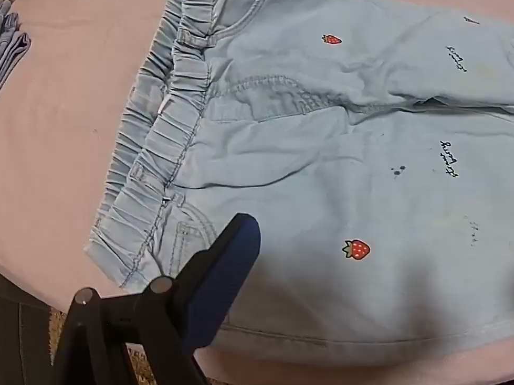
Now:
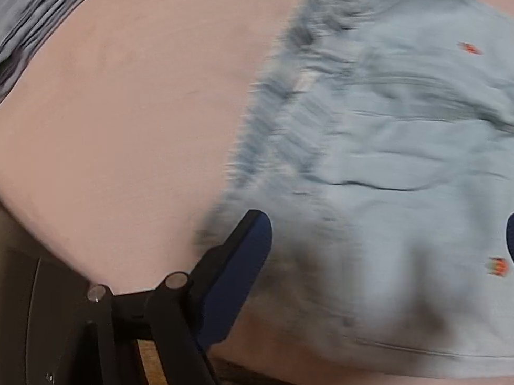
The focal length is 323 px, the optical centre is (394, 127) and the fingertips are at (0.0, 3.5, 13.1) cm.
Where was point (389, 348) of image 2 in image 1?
[252, 334]
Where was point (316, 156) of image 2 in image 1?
[177, 166]
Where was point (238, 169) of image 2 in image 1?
[113, 185]
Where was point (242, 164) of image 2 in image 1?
[116, 181]
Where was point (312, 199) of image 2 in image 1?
[176, 204]
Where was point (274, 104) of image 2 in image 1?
[143, 127]
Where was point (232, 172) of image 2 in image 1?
[110, 188]
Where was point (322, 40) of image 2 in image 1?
[177, 64]
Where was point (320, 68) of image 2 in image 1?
[180, 89]
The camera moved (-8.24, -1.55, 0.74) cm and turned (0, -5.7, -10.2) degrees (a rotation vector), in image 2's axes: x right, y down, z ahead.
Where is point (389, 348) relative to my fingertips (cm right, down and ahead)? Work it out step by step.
Match in image 1: (252, 334)
Lens distortion: too large to triangulate
Estimated depth: about 14.8 cm
Right of the camera: about -0.3 cm
Down from the camera: about 12.3 cm
From the fingertips = (right, down, depth) - fingertips = (-0.3, 12.3, 14.8) - (0.0, 3.5, 13.1) = (-0.3, 8.8, 1.7) cm
Between the fingers? no
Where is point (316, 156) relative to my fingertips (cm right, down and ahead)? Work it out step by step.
Match in image 1: (177, 166)
Lens distortion: too large to triangulate
Estimated depth: about 19.7 cm
Right of the camera = (x - centre x) * depth / focal length = (316 - 394) * 19.7 / 323 = -4.8 cm
Down from the camera = (y - centre y) * depth / focal length = (156 - 127) * 19.7 / 323 = 1.8 cm
From the fingertips = (right, down, depth) - fingertips = (-4.8, 1.8, 19.7) - (0.0, 3.5, 13.1) = (-4.8, -1.7, 6.6) cm
Between the fingers? no
